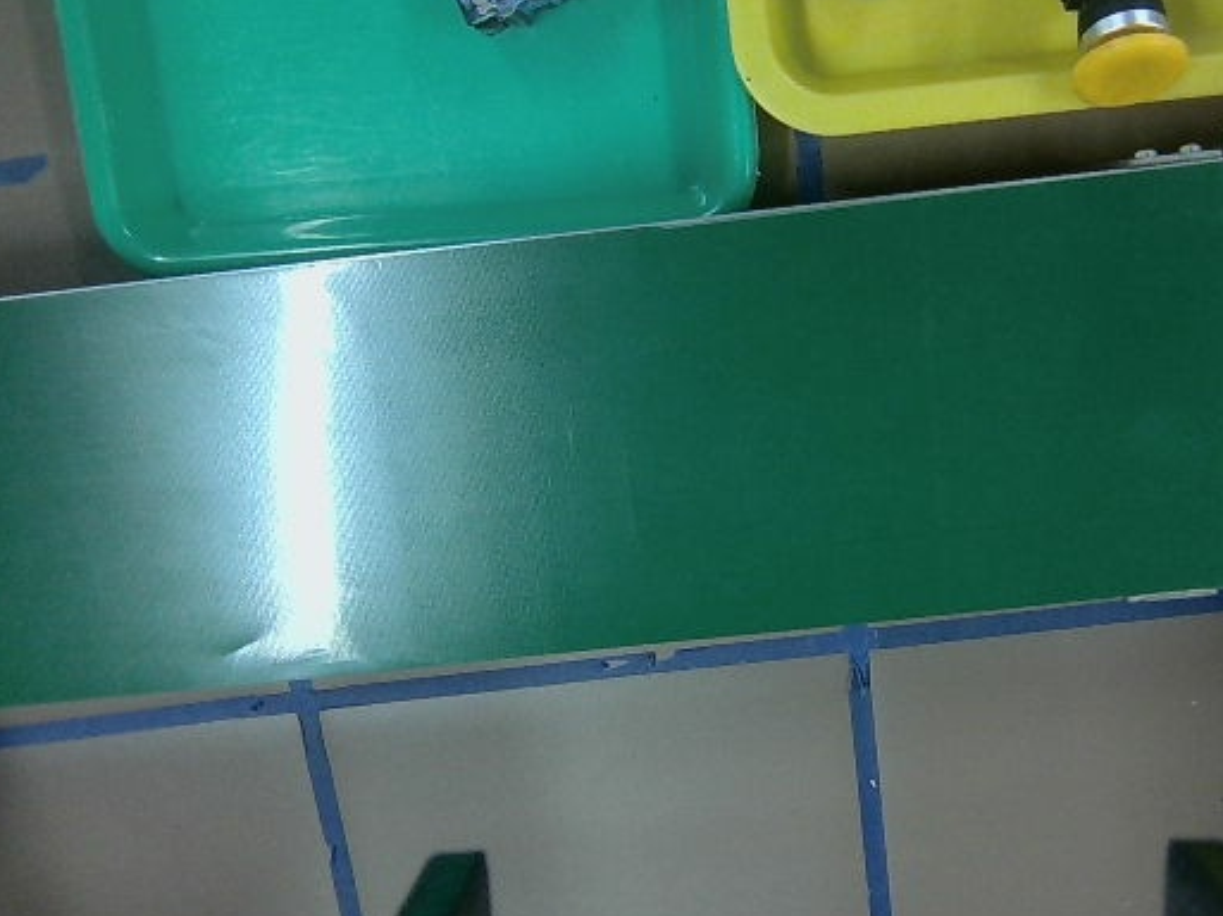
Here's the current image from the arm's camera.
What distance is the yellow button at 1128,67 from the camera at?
Its depth is about 37.3 centimetres.
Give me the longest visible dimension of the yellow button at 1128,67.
around 3.7 centimetres
